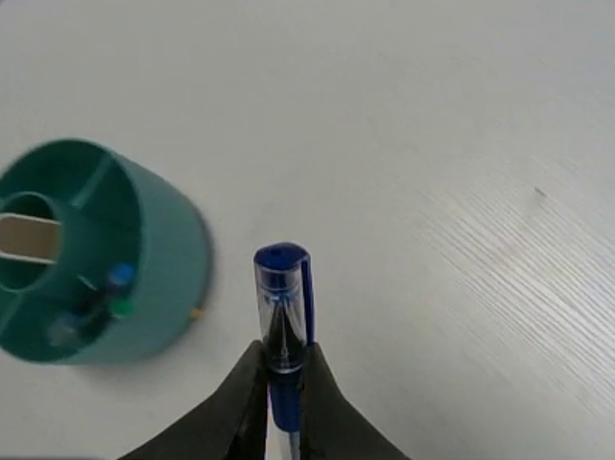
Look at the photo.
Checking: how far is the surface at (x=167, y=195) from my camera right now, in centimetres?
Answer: 41.4 centimetres.
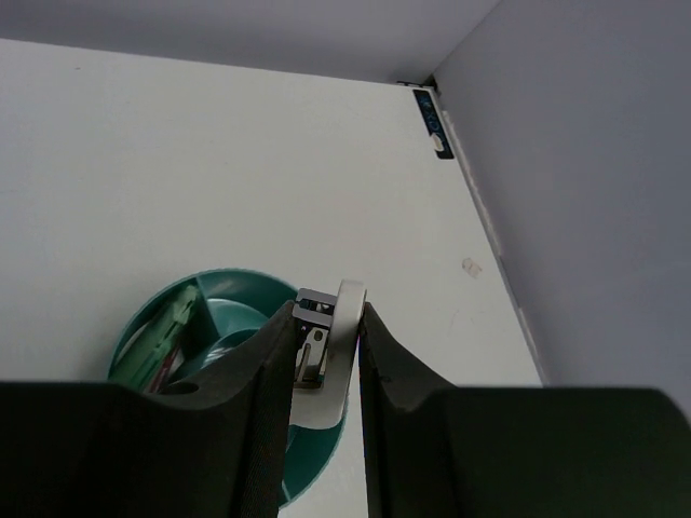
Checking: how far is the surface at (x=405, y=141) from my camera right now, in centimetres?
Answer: 54.6 centimetres.
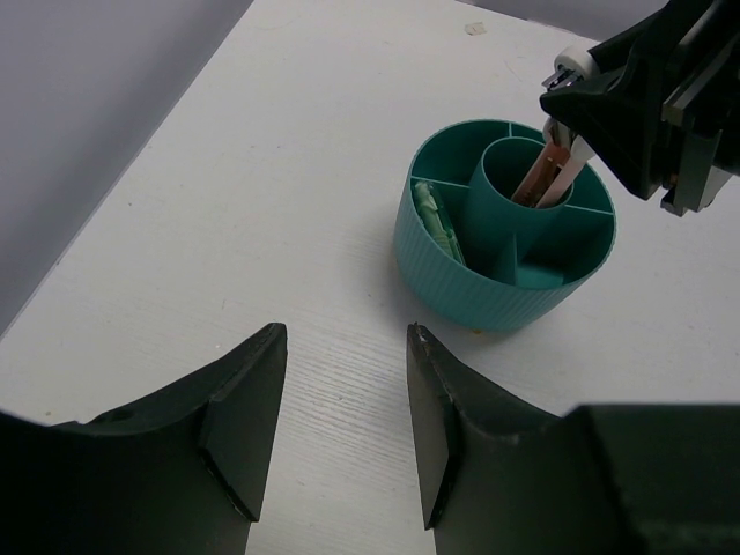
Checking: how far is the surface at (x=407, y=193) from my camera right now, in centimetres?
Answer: 30.5 centimetres.
